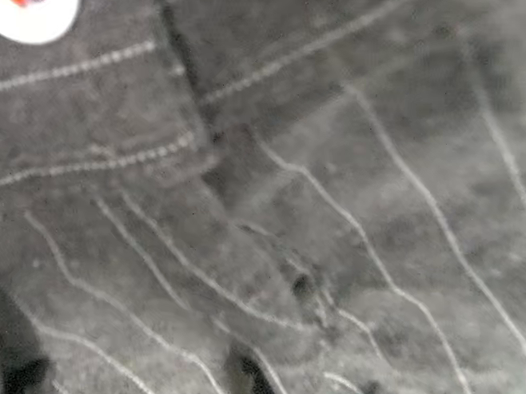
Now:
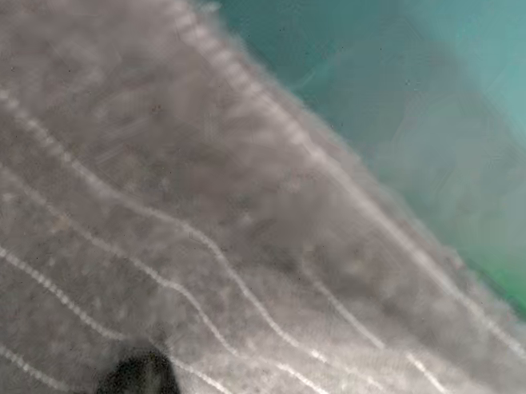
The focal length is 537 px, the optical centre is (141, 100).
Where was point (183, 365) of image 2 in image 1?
moved
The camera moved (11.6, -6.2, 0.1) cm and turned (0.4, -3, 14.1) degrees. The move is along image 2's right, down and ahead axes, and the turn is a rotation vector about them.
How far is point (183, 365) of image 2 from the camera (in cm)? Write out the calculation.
In image 1: it moved, so can't triangulate
Estimated depth ≈ 9.2 cm
